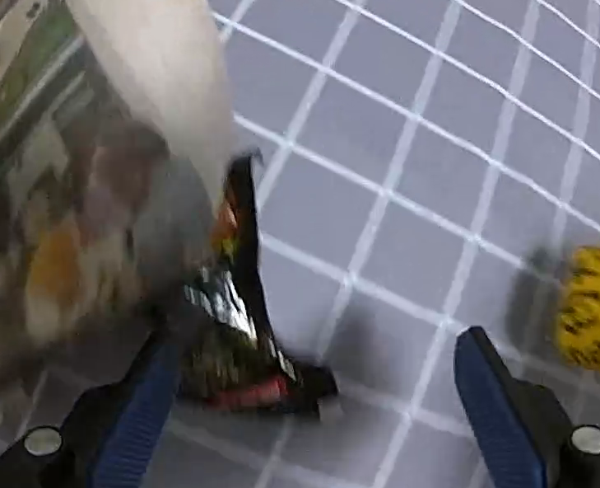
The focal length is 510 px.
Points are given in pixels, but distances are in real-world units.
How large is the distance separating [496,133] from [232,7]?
0.11 metres

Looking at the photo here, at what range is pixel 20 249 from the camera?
0.10 m

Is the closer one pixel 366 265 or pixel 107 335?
pixel 107 335

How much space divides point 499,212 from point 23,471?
0.573ft

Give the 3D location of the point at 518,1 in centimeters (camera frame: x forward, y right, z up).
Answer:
(20.4, 10.4, 11.4)

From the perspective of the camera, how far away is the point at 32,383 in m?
0.14

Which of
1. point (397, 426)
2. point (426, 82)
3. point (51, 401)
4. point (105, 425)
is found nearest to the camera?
point (105, 425)

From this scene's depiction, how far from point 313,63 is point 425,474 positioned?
15.2 cm

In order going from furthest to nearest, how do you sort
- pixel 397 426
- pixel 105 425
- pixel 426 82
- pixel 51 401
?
pixel 426 82, pixel 397 426, pixel 51 401, pixel 105 425

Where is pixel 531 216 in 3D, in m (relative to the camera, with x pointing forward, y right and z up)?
(0.187, 0.092, 0.010)

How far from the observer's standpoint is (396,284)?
16.9 centimetres

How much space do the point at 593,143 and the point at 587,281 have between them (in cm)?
8.7

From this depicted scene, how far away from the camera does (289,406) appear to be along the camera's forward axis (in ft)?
0.48

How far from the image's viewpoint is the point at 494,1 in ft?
0.66

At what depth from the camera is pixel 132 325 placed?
14.8cm

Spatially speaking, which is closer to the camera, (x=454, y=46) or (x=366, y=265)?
(x=366, y=265)

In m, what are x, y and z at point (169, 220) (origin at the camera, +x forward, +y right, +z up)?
(0.099, -0.026, 0.004)

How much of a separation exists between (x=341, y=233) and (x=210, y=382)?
0.212 ft

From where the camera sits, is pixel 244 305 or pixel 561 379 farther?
pixel 561 379

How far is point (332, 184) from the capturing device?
16.9 centimetres

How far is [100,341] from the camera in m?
0.14

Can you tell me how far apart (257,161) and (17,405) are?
11.2 cm

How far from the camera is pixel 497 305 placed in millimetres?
177
